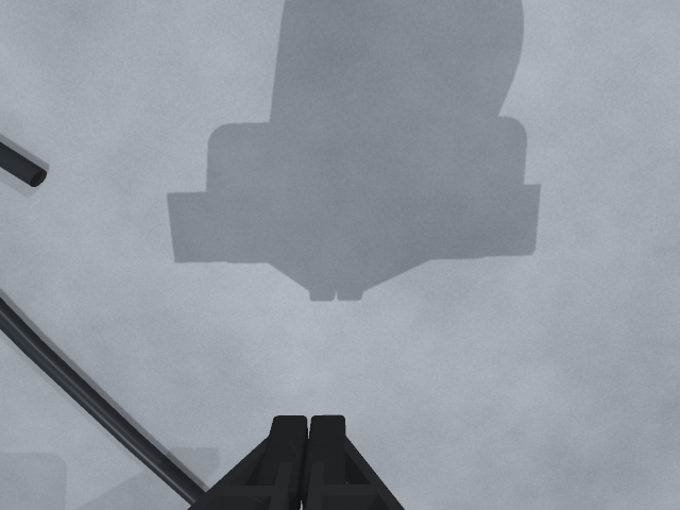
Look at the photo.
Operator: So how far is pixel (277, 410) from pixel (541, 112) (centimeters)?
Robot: 13.7 centimetres
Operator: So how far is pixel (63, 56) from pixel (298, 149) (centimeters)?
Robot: 7.7 centimetres
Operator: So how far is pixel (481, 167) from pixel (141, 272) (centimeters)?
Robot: 12.0 centimetres
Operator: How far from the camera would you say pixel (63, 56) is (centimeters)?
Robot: 13.2 centimetres
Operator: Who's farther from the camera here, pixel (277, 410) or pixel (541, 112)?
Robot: Pixel (277, 410)
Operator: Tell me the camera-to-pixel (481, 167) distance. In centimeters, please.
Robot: 13.8 centimetres
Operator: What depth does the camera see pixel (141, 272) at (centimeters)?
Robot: 14.8 centimetres
